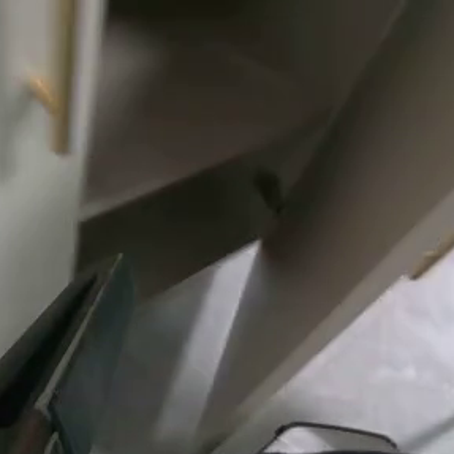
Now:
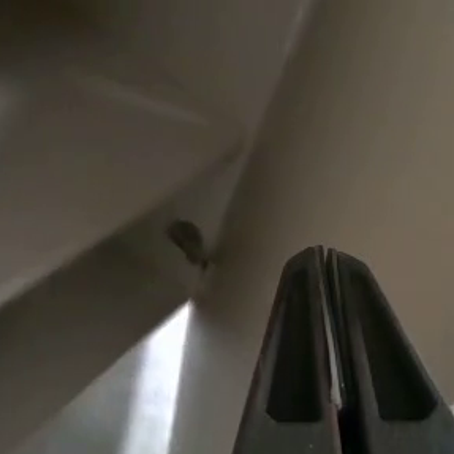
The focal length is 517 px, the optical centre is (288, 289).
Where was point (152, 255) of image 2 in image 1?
[240, 196]
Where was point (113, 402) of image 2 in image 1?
[186, 308]
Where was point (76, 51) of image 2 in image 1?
[219, 27]
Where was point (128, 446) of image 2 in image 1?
[192, 345]
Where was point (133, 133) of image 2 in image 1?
[251, 95]
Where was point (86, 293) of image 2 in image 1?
[184, 216]
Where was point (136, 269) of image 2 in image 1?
[225, 206]
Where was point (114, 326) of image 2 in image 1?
[201, 246]
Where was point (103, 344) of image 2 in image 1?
[191, 257]
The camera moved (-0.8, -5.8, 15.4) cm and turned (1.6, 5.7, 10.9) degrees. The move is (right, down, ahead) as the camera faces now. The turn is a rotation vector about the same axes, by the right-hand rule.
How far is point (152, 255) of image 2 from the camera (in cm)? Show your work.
Match in image 1: (240, 196)
Lens distortion: small
With the camera's turn undone = (240, 196) rotated by (-1.6, -5.7, -10.9) degrees = (172, 225)
Disparity in y = 225 - 255 = -30 px
Pixels from centre = 225 - 289 = -64 px
Depth = (focal length · move down - pixels from centre · move ahead) / disparity = (517 · (-5.8) - (-64) · 15.4) / (-30) = (-2998.6 - (-985.6)) / (-30) = -2013 / (-30) = 67.1 cm
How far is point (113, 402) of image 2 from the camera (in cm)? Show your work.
Match in image 1: (186, 308)
Lens distortion: small
With the camera's turn undone = (186, 308) rotated by (-1.6, -5.7, -10.9) degrees = (138, 347)
Disparity in y = 347 - 402 = -55 px
Pixels from centre = 347 - 289 = 58 px
Depth = (focal length · move down - pixels from centre · move ahead) / disparity = (517 · (-5.8) - 58 · 15.4) / (-55) = (-2998.6 - 893.2) / (-55) = -3891.8 / (-55) = 70.8 cm
